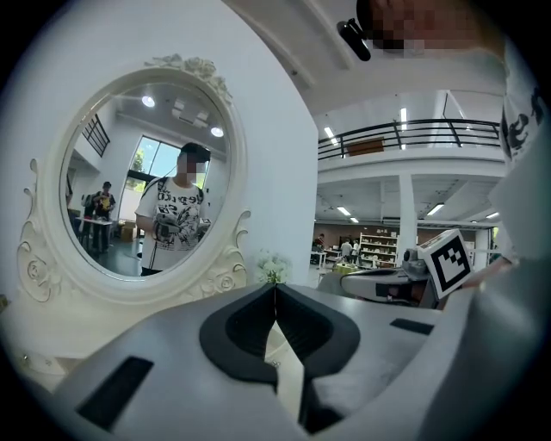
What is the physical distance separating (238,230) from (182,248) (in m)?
0.162

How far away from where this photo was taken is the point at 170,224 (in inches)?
10.91

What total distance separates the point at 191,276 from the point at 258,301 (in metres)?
0.291

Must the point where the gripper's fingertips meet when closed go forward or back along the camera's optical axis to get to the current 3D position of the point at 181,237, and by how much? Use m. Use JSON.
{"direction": "forward", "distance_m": 0.185}

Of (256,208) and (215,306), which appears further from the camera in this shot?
(256,208)

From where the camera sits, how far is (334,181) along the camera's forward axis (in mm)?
2678

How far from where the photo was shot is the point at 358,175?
229.8 centimetres

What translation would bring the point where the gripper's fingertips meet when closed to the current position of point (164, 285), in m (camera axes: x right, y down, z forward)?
(-0.268, 0.100, 0.122)

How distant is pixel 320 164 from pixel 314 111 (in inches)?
91.95

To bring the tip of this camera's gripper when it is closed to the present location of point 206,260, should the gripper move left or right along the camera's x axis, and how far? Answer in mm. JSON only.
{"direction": "left", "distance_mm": 190}

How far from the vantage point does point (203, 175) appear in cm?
34.0

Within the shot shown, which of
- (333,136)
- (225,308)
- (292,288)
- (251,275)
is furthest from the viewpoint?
(333,136)

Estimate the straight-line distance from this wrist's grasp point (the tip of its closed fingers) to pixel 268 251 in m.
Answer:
0.421

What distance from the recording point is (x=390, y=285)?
12.9cm

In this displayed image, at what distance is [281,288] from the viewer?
0.097 m

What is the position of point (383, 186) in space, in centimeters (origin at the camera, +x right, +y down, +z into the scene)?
(243.9, -76.6, 240.4)

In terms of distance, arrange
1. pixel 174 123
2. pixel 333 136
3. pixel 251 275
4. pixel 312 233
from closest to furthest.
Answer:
pixel 174 123 → pixel 251 275 → pixel 312 233 → pixel 333 136

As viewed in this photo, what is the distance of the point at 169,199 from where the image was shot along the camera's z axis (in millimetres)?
276

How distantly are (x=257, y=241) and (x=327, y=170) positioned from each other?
9.387 ft

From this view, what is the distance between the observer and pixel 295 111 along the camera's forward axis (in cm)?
68.7

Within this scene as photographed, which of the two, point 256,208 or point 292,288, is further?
point 256,208

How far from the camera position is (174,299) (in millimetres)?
251

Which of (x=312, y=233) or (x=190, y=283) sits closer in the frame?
(x=190, y=283)

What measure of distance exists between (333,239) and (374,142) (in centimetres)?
473.3

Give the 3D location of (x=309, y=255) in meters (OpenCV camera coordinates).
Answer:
(0.234, 0.243, 0.866)

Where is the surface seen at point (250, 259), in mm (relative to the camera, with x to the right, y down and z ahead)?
(-87, 140, 445)

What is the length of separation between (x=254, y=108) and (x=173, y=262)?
60.1 centimetres
